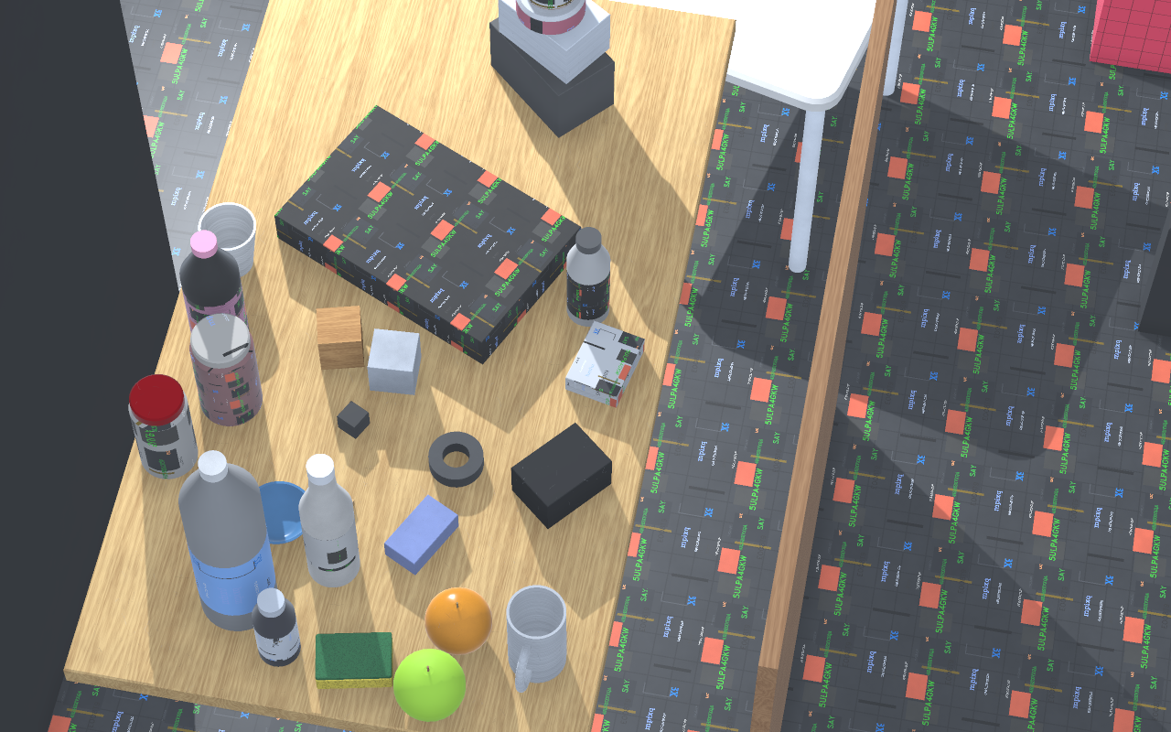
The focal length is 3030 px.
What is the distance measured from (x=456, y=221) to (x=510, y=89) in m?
0.248

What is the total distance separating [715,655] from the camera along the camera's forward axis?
14.587 feet

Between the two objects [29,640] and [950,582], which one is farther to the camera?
[950,582]

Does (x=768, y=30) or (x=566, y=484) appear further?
(x=768, y=30)

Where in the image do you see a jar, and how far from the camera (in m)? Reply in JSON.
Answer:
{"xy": [163, 426], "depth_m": 3.426}

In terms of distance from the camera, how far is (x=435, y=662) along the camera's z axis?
10.921 ft

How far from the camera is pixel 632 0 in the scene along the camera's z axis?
176.79 inches

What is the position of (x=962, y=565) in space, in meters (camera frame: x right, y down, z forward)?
(0.563, 0.297, 4.525)

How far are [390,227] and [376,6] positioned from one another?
0.378 meters

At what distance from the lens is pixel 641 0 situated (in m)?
4.491

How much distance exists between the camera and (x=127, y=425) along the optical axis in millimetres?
4557

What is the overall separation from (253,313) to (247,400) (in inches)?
6.27

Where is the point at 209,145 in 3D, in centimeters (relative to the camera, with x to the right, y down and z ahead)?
(-60.8, -35.8, 491.3)

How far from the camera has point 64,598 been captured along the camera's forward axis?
171.34 inches

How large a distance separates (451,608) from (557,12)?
2.479ft

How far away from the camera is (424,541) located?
3457 millimetres

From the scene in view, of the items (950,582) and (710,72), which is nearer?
(710,72)

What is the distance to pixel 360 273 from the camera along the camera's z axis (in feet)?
11.911
